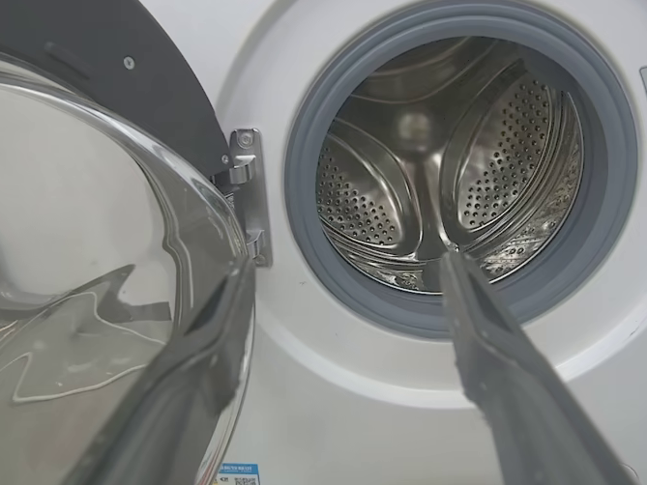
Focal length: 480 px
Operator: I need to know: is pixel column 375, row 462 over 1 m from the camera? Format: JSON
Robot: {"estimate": false}
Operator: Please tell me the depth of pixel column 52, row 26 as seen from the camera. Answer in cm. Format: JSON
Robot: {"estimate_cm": 26.4}
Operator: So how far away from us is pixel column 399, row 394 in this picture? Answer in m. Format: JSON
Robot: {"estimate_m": 0.539}
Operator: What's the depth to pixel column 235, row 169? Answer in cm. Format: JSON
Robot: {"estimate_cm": 42.7}
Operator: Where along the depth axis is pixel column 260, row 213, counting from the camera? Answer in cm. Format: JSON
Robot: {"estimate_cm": 47.9}
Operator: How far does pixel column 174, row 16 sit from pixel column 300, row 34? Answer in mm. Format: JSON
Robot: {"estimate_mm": 105}
